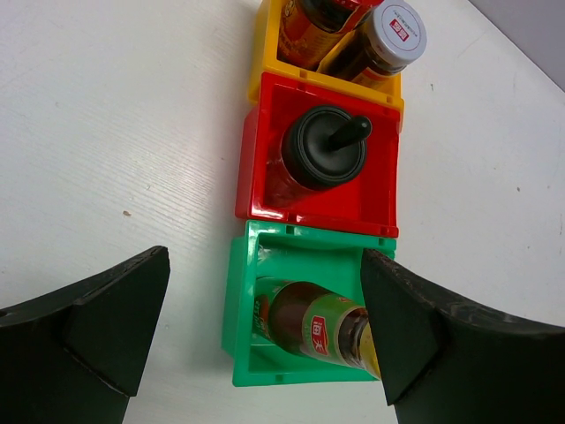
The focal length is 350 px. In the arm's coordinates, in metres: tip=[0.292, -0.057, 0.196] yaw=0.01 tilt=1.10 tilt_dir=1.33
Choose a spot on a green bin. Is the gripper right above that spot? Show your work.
Green bin: at (234, 300)
Where the gripper would land: (185, 262)
Gap right in the image: about 0.033 m
Gap up in the image: about -0.031 m
Image right, in the arm's axes = (cos(yaw), sin(yaw)) = (cos(0.01), sin(0.01)) = (1.000, 0.010)
Image up, in the arm's axes = (-sin(yaw), cos(yaw)) = (-0.010, 1.000)
Move = gap right * image right + gap up * image up = 0.033 * (1.000, 0.010) + (-0.031) * (-0.010, 1.000) = (0.033, -0.031) m
New position = tip + move = (0.292, -0.057) + (0.033, -0.031) = (0.325, -0.088) m
Length of the move = sqrt(0.033^2 + (-0.031)^2) = 0.045 m
Lined up (within 0.02 m)? 0.045 >= 0.02, so no
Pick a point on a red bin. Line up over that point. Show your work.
Red bin: at (380, 199)
Where the gripper would land: (185, 262)
Gap right in the image: about 0.193 m
Gap up in the image: about 0.067 m
Image right, in the arm's axes = (cos(yaw), sin(yaw)) = (cos(0.01), sin(0.01)) = (1.000, 0.010)
Image up, in the arm's axes = (-sin(yaw), cos(yaw)) = (-0.010, 1.000)
Move = gap right * image right + gap up * image up = 0.193 * (1.000, 0.010) + 0.067 * (-0.010, 1.000) = (0.192, 0.069) m
New position = tip + move = (0.292, -0.057) + (0.192, 0.069) = (0.484, 0.012) m
Length of the move = sqrt(0.192^2 + 0.069^2) = 0.204 m
Lined up already (within 0.02 m)? 0.204 >= 0.02, so no
